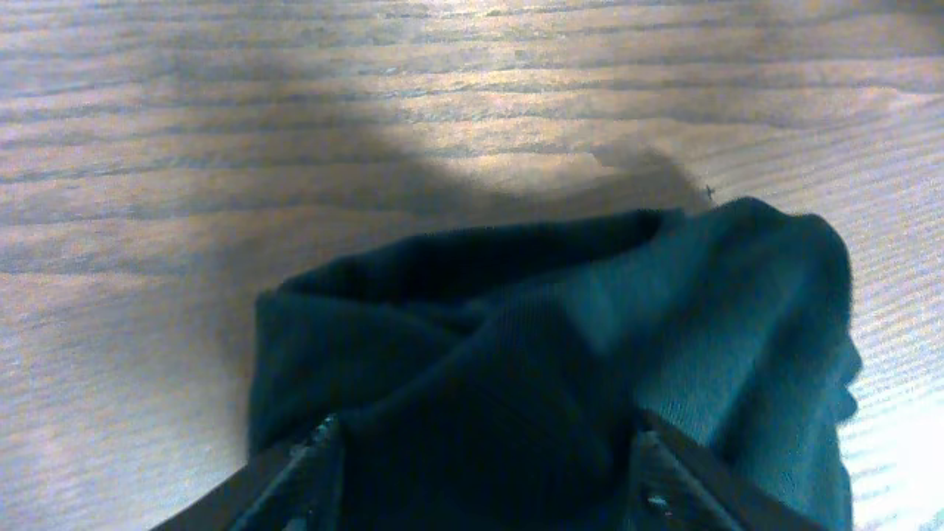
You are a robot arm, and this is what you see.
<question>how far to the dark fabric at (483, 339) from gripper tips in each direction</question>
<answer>Right: 0.003 metres, up: 0.011 metres and forward: 0.018 metres</answer>
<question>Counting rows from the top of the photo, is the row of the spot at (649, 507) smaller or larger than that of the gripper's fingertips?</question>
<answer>Larger</answer>
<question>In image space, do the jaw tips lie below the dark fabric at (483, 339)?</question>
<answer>Yes</answer>
